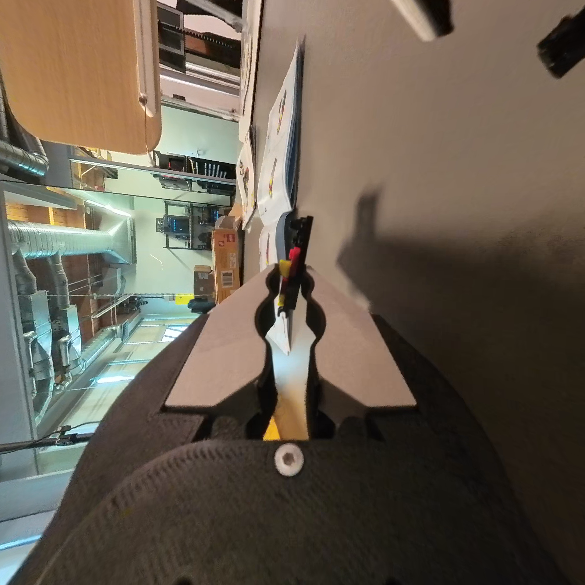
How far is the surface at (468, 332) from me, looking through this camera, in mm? Relative to the camera, the surface at (468, 332) sits at a depth of 75mm.
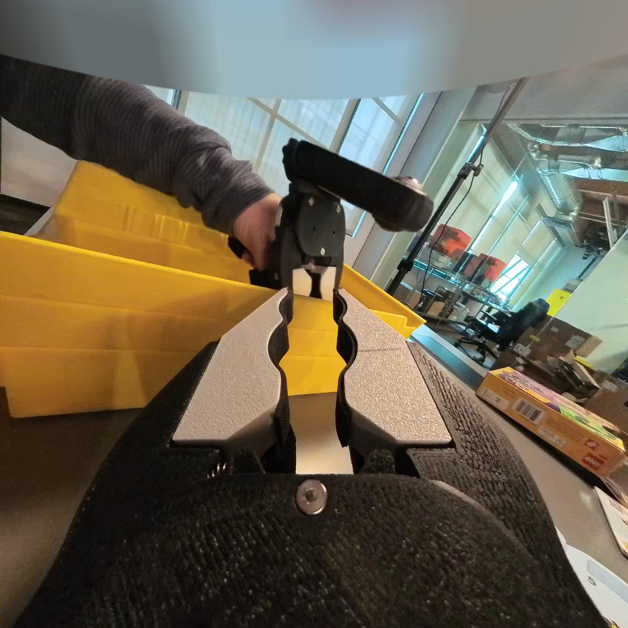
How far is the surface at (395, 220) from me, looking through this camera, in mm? Relative to the camera, the surface at (395, 220) sits at a depth of 168mm.
